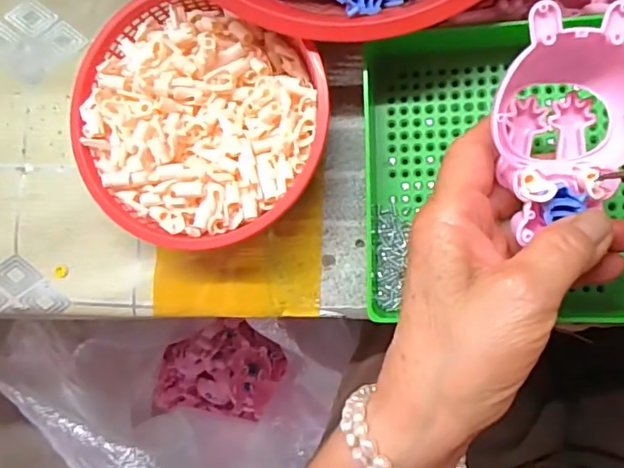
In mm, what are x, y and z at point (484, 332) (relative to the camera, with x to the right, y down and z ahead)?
(60, 35, 179)

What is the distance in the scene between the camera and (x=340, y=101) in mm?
300

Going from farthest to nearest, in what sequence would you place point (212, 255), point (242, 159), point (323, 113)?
1. point (212, 255)
2. point (242, 159)
3. point (323, 113)

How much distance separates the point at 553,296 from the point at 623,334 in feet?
0.651

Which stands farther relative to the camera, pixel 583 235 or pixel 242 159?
pixel 242 159

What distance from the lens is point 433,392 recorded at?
0.596 feet

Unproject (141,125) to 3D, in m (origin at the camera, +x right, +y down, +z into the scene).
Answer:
(-0.085, -0.055, 0.263)

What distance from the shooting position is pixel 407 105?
28.2cm

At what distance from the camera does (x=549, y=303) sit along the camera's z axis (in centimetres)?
17.8

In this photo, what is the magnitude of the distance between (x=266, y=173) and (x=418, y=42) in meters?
0.112

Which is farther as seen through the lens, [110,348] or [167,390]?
[167,390]

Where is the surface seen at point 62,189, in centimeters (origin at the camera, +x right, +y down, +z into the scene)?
(-15.6, -2.8, 33.3)

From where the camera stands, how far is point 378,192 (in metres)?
0.282

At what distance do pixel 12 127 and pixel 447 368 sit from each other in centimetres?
31.2

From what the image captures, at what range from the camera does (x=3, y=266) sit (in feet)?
1.113

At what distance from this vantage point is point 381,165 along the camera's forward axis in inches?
11.13

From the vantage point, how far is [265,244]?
0.302 meters

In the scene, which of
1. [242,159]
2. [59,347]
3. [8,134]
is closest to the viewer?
[242,159]

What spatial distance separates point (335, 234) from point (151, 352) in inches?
19.82

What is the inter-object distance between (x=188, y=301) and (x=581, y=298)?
0.218 m

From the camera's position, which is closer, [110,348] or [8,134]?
[8,134]

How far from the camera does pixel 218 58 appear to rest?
0.900ft

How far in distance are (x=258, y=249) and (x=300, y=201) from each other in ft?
0.122
